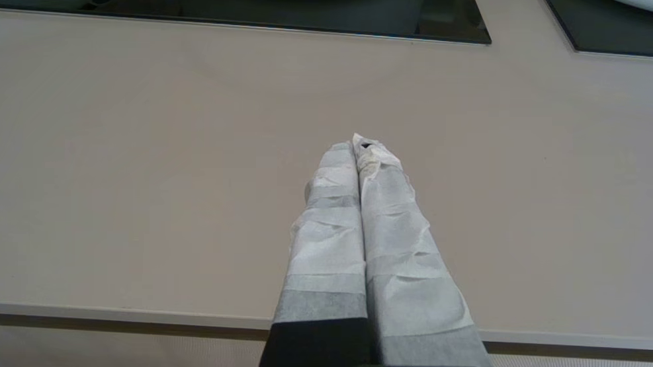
**Question:** What's farther from the viewpoint: the spot at (549,28) or the spot at (254,310)?
**Answer:** the spot at (549,28)

**Question:** I'd like to know the distance between the spot at (549,28) and the spot at (450,237).
**Answer:** around 27.1 centimetres

**Question:** How far is the spot at (96,102) from me, looking through this camera?
**Answer:** around 32.0 centimetres

**Question:** Please tell me the depth of the spot at (17,328) as seen from the camera.
**Answer:** around 22.9 centimetres

**Question:** What's the range from the camera to the spot at (204,225)?
**Answer:** around 26.3 centimetres

**Question:** Find the distance between the spot at (450,237) and the camera.
**Answer:** around 26.7 centimetres

